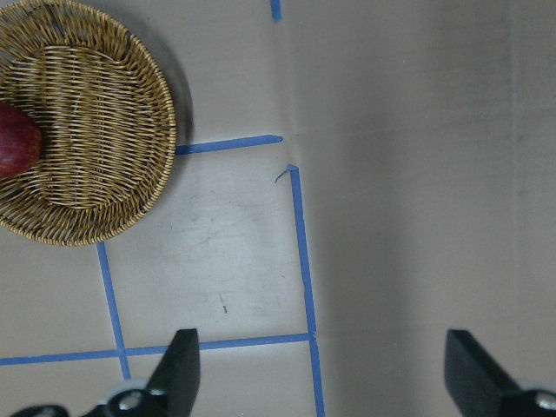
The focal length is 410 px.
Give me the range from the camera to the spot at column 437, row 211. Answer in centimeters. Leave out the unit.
44.4
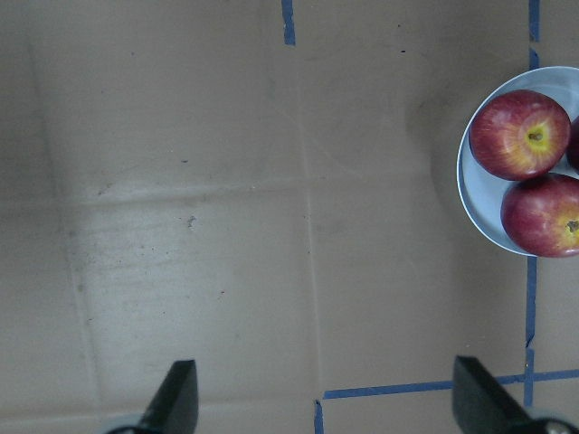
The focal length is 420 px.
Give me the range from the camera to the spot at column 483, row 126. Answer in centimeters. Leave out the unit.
36.5
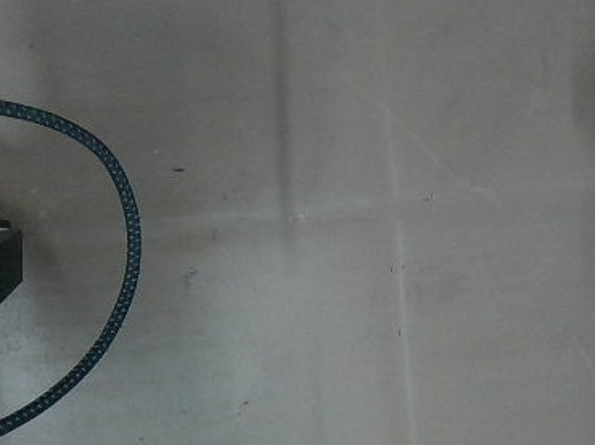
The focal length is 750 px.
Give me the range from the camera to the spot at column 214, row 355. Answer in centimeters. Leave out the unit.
44.1
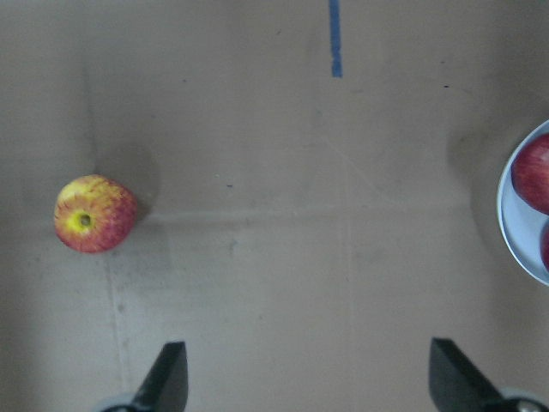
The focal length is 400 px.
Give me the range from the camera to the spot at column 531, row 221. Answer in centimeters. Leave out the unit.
40.5
